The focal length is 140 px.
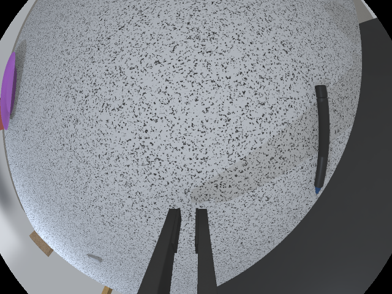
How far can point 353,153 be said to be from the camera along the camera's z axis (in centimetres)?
20.5

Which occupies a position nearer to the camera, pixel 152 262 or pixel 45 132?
pixel 152 262

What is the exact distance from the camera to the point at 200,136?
0.099m

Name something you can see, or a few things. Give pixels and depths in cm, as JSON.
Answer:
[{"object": "plug", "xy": [94, 258], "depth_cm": 16.3}, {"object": "marker", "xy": [322, 136], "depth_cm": 8.7}]

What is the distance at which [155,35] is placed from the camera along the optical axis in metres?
0.078

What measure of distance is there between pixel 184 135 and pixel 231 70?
58 mm

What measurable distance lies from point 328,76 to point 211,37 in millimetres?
119

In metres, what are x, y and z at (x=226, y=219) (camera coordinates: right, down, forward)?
(0.029, 0.070, 0.120)

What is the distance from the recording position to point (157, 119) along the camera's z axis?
9.6 cm

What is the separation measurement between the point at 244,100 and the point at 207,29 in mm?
61

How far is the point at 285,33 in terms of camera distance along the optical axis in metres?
0.072

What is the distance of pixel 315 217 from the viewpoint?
0.258 m

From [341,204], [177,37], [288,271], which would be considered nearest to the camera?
[177,37]

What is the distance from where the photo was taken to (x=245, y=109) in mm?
93

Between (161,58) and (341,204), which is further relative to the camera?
(341,204)

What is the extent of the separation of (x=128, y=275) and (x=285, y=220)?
12.52 inches

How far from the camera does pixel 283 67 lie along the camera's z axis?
82 millimetres

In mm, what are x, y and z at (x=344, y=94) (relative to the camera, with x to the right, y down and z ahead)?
(162, -57, 81)
